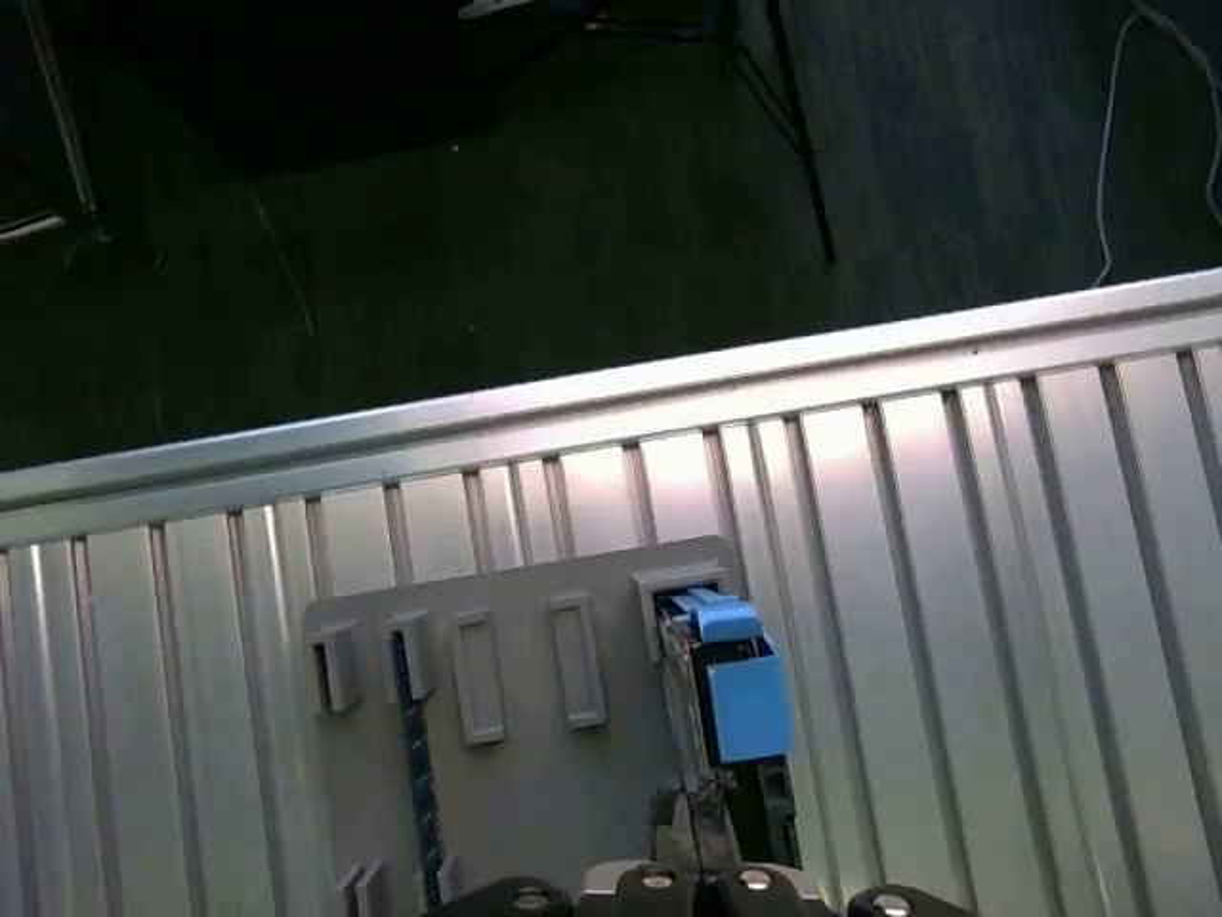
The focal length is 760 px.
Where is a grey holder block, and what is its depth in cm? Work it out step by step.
Position in the image: (575, 644)
Edges: (568, 594), (586, 726)
Span in pixels = √((586 - 568)² + (726 - 594)²) = 133 px
True span ≈ 6.0 cm
Distance = focal length · true span / span in pixels = 760 · 6.0 / 133 = 34.3 cm
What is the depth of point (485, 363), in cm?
117.0
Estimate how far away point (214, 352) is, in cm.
118.8
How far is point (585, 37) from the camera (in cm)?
120.4
